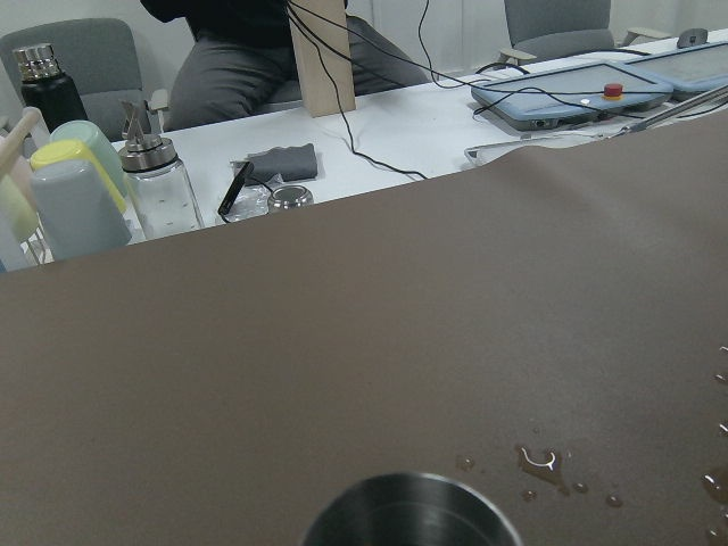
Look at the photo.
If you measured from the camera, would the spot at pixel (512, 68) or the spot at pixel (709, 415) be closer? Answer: The spot at pixel (709, 415)
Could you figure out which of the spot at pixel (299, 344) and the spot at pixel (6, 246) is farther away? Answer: The spot at pixel (6, 246)
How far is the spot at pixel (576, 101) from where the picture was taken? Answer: 0.886 m
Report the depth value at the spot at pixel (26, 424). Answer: 0.302 m
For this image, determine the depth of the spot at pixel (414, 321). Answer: 0.344 m
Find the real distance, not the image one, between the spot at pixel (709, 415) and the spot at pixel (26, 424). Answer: 0.368 m
